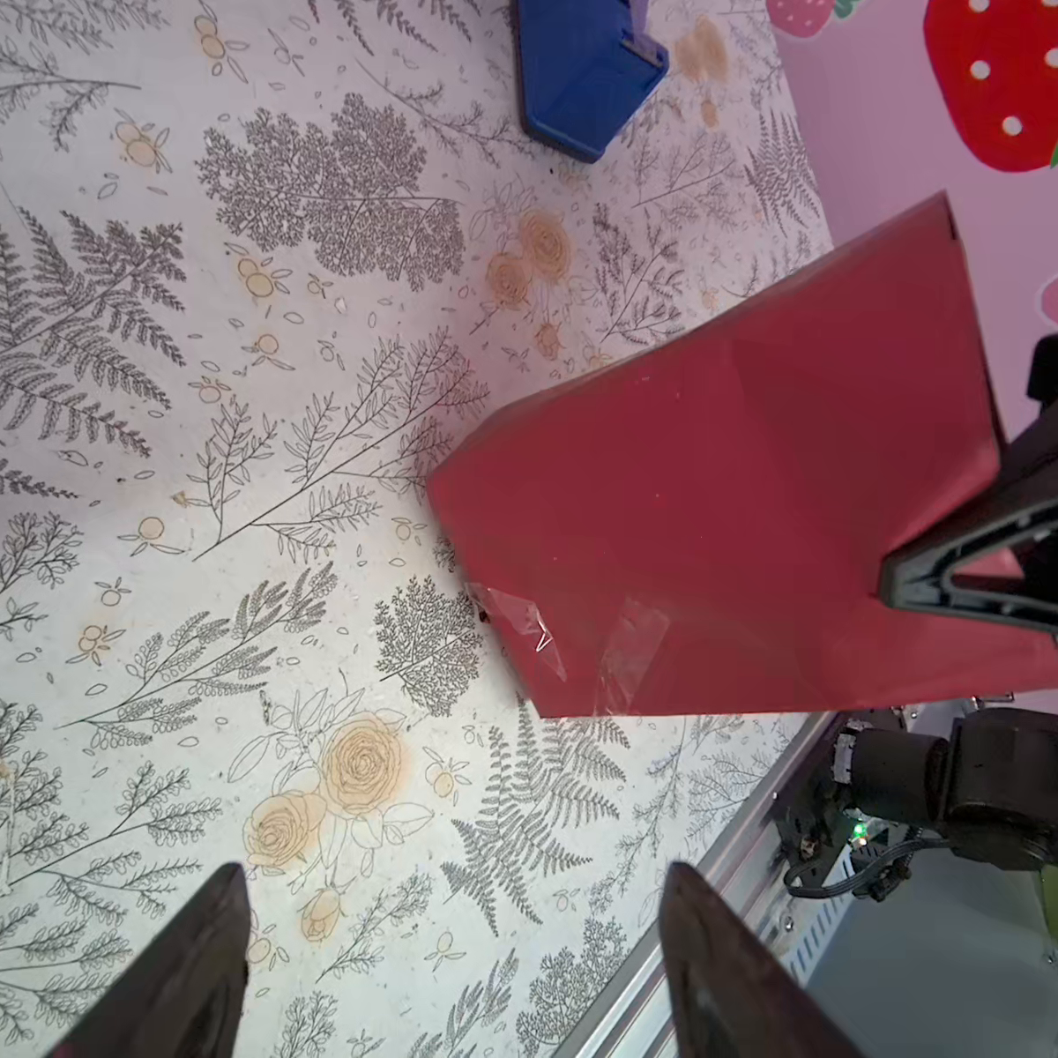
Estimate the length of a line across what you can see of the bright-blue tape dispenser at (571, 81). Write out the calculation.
Actual size ~ 8.0 cm
Edges: (517, 81), (661, 81)
Size in pixels = 661 - 517 = 144 px
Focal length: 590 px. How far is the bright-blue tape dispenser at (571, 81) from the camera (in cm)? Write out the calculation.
Depth = focal length * actual size / size in pixels = 590 * 8.0 / 144 = 32.8 cm
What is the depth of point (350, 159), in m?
0.286
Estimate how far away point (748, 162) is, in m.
0.490
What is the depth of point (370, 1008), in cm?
25.6
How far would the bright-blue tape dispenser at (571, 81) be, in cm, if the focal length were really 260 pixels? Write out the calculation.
Depth = focal length * actual size / size in pixels = 260 * 8.0 / 144 = 14.4 cm
